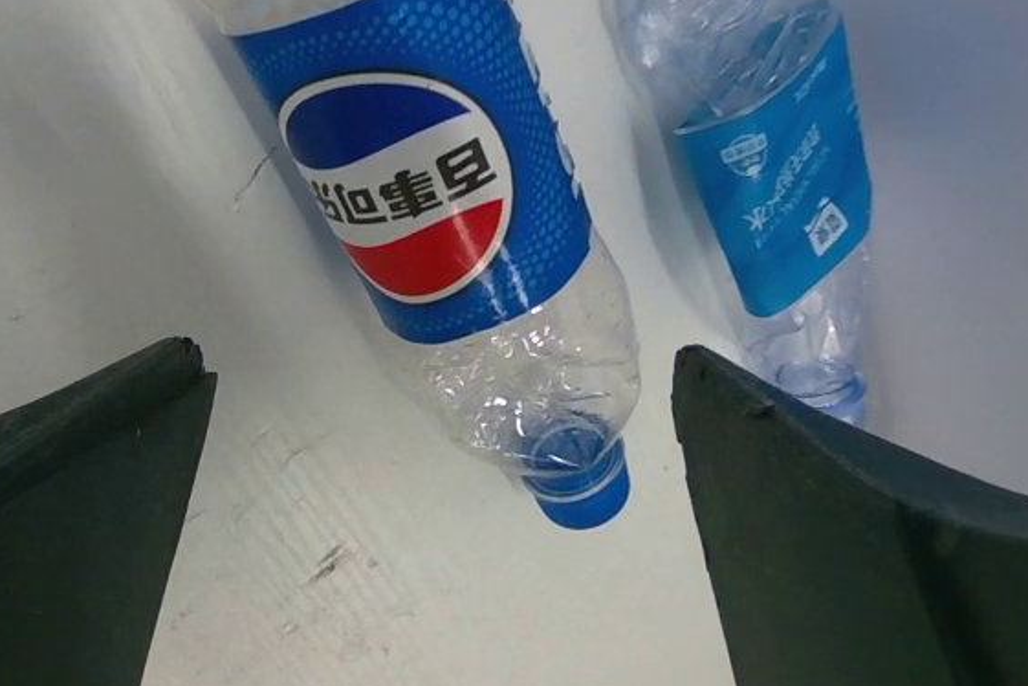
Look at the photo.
Query: If the image were flipped so that left becomes right, which side of the round logo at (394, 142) would the blue cap at (578, 486) be on, right or left?
Result: left
Query: Suppose you tipped the photo onto its side so its top edge faced right. Which of the blue cap at (578, 486) or the round logo would sit nearer the right edge?
Result: the round logo
Query: In the camera's image, would moving the round logo straight to the left head it toward the blue cap at (578, 486)?
Result: no
Query: If y increases upward from the bottom of the image, is the y of the round logo minus the y of the blue cap at (578, 486) negative or positive?
Result: positive
